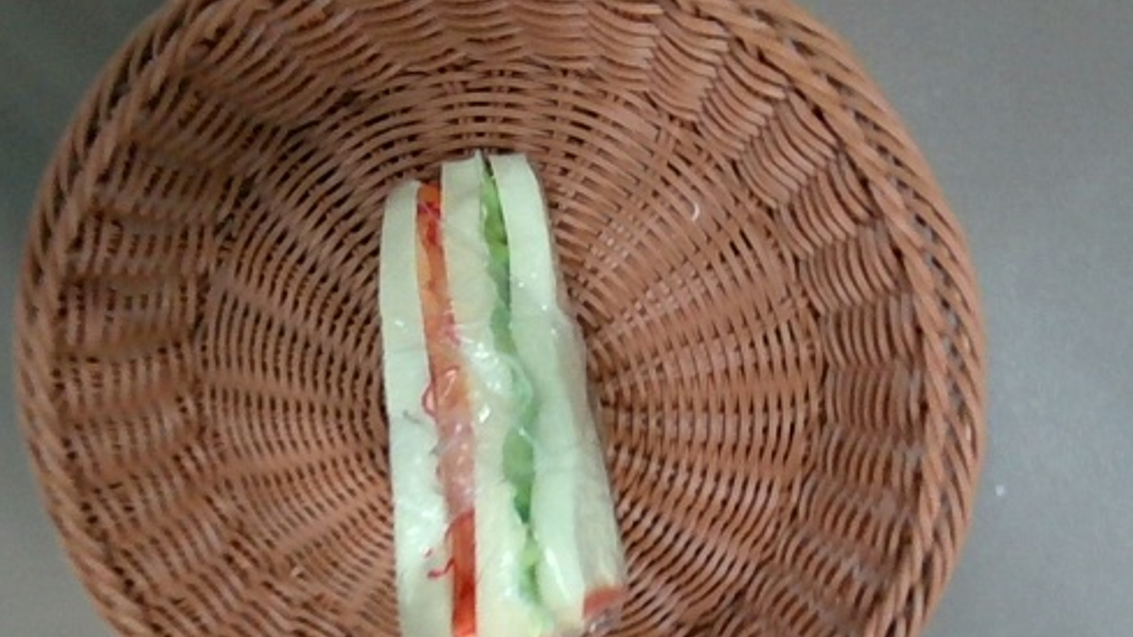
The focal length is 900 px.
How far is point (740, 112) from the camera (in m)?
0.252
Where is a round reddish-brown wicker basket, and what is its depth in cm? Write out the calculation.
Pixel: (828, 297)
Edge pixels: (17, 367), (983, 367)
Span in pixels = 983 - 17 = 966 px
Real span ~ 28.9 cm
Distance = focal length * real span / span in pixels = 900 * 28.9 / 966 = 26.9 cm
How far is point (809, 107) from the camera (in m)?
0.233
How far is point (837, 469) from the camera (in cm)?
29.3
